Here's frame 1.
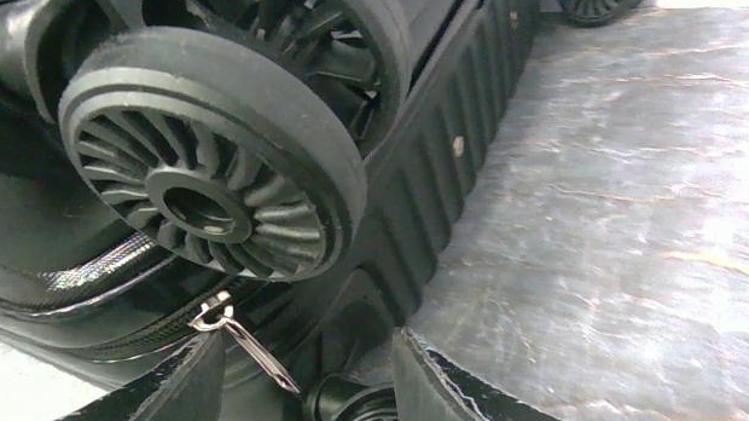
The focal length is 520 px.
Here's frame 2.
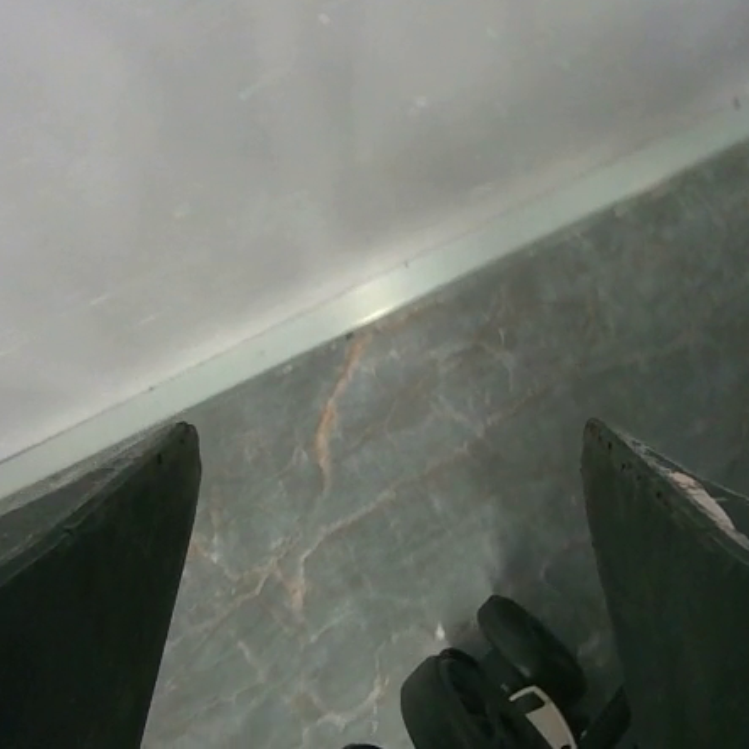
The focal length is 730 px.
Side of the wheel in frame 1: left.
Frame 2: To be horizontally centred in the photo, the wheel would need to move left.
